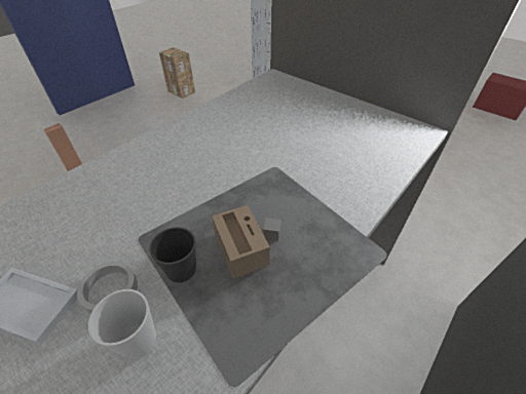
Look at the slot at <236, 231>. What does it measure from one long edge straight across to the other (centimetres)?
Approx. 2.4 cm
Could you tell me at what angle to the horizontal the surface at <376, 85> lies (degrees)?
Approx. 90 deg
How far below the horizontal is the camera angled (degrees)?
Approx. 45 deg
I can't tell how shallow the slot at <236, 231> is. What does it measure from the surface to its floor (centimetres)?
Approx. 1.9 cm
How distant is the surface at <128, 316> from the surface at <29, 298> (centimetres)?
Approx. 20.1 cm
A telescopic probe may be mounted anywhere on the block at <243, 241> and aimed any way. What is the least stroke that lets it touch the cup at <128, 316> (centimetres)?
Approx. 14.6 cm
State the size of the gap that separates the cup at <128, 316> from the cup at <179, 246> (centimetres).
Approx. 6.0 cm
